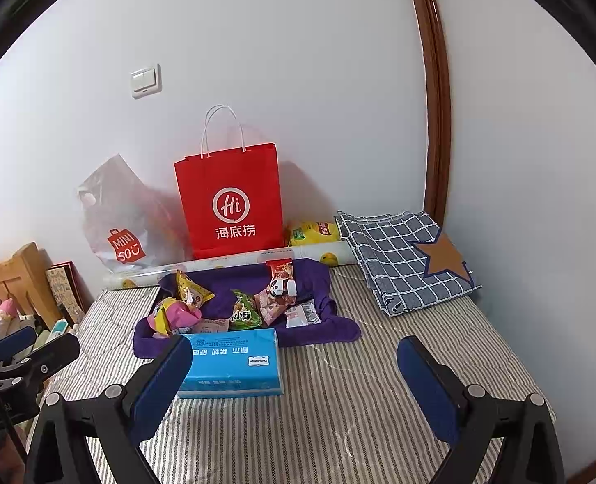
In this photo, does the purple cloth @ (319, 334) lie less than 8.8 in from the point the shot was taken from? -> No
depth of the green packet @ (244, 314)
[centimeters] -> Approximately 39.9 cm
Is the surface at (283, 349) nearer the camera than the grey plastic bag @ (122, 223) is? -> Yes
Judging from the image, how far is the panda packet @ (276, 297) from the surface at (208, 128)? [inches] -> Approximately 18.3 in
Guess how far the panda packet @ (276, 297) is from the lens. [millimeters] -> Approximately 405 mm
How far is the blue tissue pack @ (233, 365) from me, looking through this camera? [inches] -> Approximately 11.1 in
